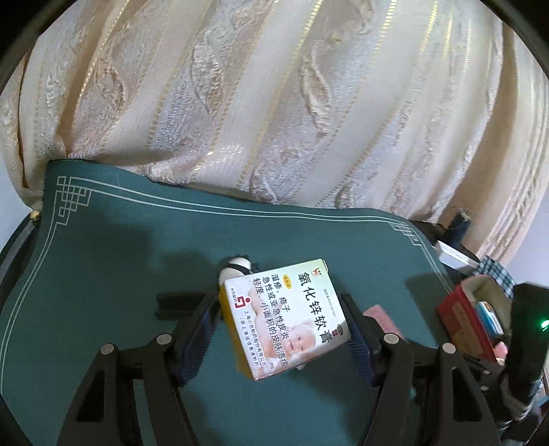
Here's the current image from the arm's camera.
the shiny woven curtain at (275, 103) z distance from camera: 24 cm
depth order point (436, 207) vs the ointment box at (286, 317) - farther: point (436, 207)
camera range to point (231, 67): 19 cm
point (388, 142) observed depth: 28 cm
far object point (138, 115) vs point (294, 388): point (138, 115)
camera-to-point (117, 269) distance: 21 cm
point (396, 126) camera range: 26 cm
